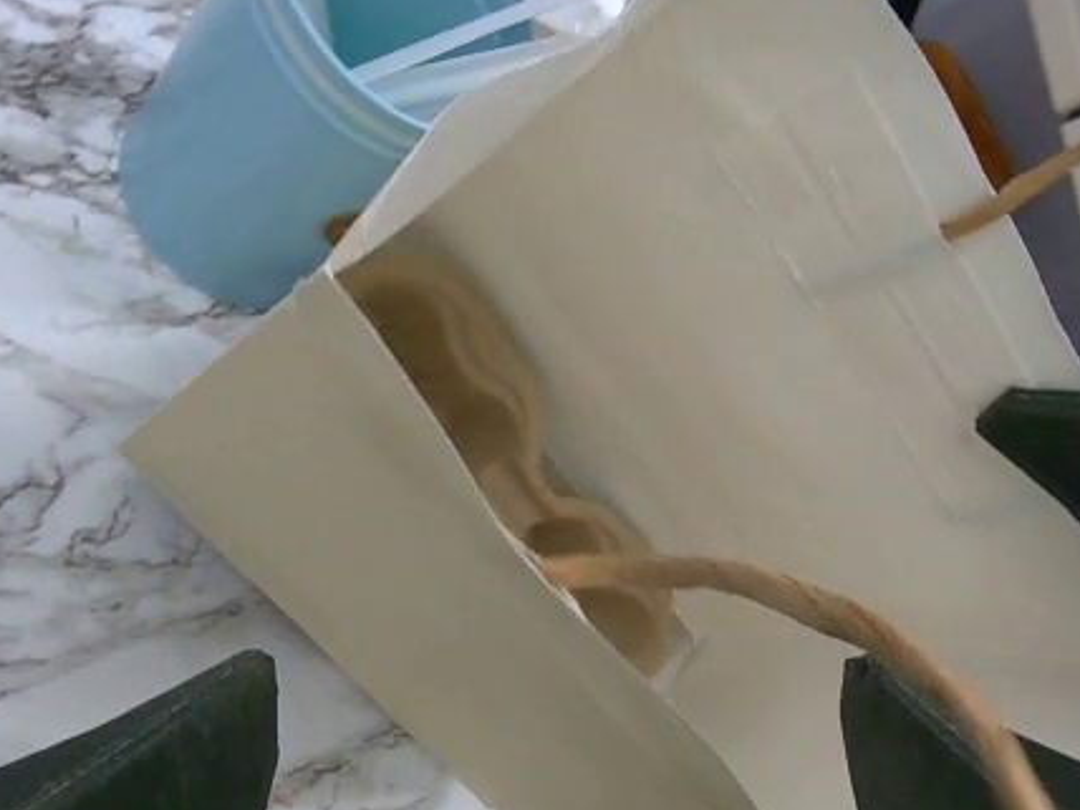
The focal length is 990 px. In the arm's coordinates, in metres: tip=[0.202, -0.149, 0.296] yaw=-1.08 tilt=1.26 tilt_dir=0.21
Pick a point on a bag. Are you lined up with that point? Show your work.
Bag: pixel (692, 208)
Where the gripper would land if it went straight down: (79, 769)
Gap right in the image ≈ 0.055 m
Gap up in the image ≈ 0.119 m
Image right, in the arm's axes = (cos(yaw), sin(yaw)) = (cos(-1.08), sin(-1.08)) = (0.471, -0.882)
Image up, in the arm's axes = (-sin(yaw), cos(yaw)) = (0.882, 0.471)
Move = gap right * image right + gap up * image up = 0.055 * (0.471, -0.882) + 0.119 * (0.882, 0.471) = (0.131, 0.008) m
Goal = tip + move = (0.202, -0.149) + (0.131, 0.008) = (0.333, -0.141) m
Distance to move = sqrt(0.131^2 + 0.008^2) = 0.131 m
Lined up (within 0.02 m)? 0.131 >= 0.02, so no
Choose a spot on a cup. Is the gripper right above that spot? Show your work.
Cup: pixel (256, 140)
Where the gripper would land if it went straight down: (79, 769)
Gap right in the image ≈ 0.004 m
Gap up in the image ≈ 0.211 m
Image right, in the arm's axes = (cos(yaw), sin(yaw)) = (cos(-1.08), sin(-1.08)) = (0.471, -0.882)
Image up, in the arm's axes = (-sin(yaw), cos(yaw)) = (0.882, 0.471)
Move = gap right * image right + gap up * image up = 0.004 * (0.471, -0.882) + 0.211 * (0.882, 0.471) = (0.188, 0.096) m
Goal = tip + move = (0.202, -0.149) + (0.188, 0.096) = (0.390, -0.053) m
Distance to move = sqrt(0.188^2 + 0.096^2) = 0.211 m
Lined up (within 0.02 m)? 0.211 >= 0.02, so no
